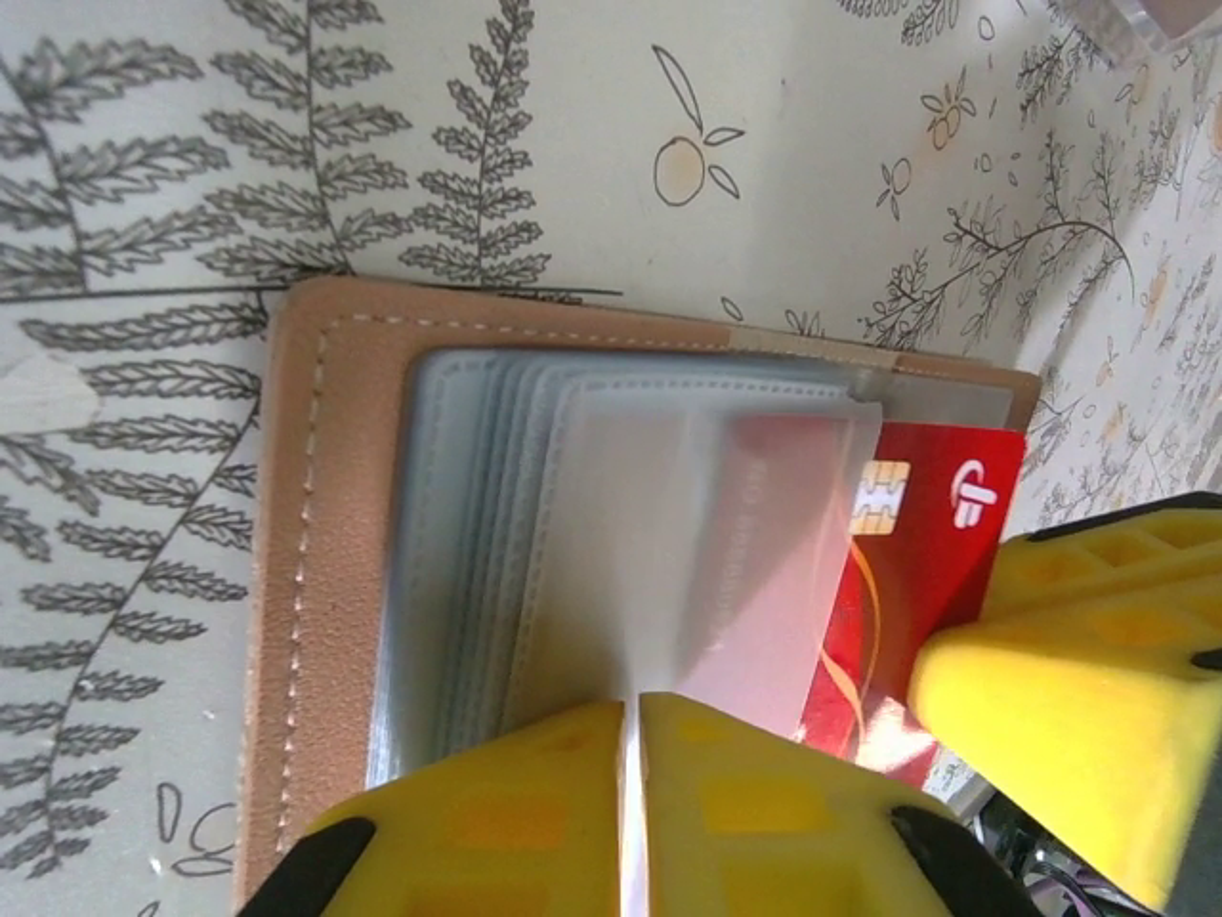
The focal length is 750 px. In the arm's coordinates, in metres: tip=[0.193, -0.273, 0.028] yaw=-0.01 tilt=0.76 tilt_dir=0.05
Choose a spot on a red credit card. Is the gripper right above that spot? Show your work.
Red credit card: pixel (936, 491)
Spot straight below the gripper: (559, 677)
Error right in the image ~ 0.051 m
Error up in the image ~ 0.020 m
Image right, in the arm's axes = (cos(yaw), sin(yaw)) = (cos(-0.01), sin(-0.01)) = (1.000, -0.010)
Image up, in the arm's axes = (-sin(yaw), cos(yaw)) = (0.010, 1.000)
Move = error right * image right + error up * image up = 0.051 * (1.000, -0.010) + 0.020 * (0.010, 1.000) = (0.051, 0.019) m
Target = tip + move = (0.193, -0.273) + (0.051, 0.019) = (0.244, -0.254) m
Distance to move = sqrt(0.051**2 + 0.019**2) = 0.054 m
Lined up (within 0.02 m)? 0.054 >= 0.02, so no
